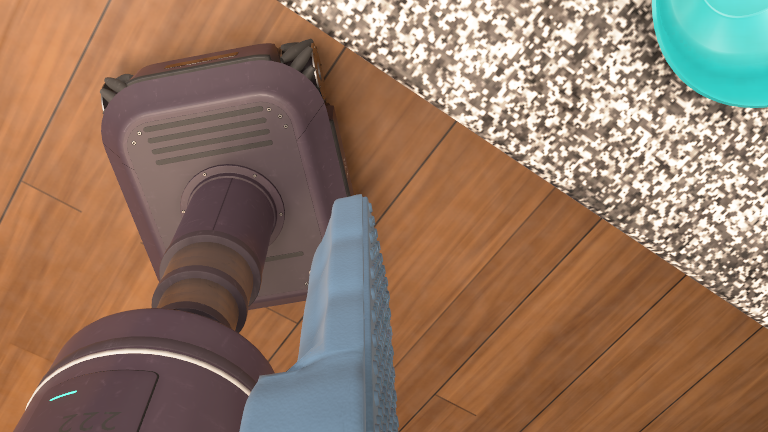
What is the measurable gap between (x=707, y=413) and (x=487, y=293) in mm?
754

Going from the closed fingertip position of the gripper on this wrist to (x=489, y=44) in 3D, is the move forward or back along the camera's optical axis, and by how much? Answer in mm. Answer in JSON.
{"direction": "forward", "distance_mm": 280}

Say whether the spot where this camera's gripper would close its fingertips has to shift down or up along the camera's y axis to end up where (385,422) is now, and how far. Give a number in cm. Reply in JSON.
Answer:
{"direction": "down", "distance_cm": 3.2}

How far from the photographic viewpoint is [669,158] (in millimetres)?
530

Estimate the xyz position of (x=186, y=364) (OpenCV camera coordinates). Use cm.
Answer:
(-21.2, 16.0, 74.8)

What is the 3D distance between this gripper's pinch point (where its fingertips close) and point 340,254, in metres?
0.037

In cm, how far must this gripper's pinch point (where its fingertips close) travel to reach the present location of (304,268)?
121.0

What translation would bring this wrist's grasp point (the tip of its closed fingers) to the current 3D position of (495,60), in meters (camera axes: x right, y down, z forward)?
(0.079, -0.118, 0.286)

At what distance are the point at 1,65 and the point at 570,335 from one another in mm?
1419

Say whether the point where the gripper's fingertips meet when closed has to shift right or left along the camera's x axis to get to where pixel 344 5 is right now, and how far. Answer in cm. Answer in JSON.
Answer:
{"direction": "left", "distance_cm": 2.6}

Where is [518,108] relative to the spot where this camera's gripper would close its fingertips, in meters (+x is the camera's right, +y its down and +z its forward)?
(0.099, -0.087, 0.304)

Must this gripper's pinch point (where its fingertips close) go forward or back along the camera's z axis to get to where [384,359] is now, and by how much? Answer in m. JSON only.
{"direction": "back", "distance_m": 0.049}

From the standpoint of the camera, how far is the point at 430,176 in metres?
1.530

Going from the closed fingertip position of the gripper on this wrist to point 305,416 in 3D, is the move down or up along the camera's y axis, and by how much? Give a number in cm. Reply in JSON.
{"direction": "down", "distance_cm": 2.6}

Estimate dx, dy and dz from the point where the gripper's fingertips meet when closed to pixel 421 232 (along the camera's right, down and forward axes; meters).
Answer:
(0.087, 0.029, 1.395)

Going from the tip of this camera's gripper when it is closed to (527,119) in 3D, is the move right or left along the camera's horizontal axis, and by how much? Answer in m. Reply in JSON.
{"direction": "right", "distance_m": 0.106}

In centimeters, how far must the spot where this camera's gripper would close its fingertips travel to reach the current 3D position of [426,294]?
149.3

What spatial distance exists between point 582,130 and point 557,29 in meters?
0.080

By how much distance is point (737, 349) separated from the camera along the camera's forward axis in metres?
1.793

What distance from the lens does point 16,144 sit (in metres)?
1.467
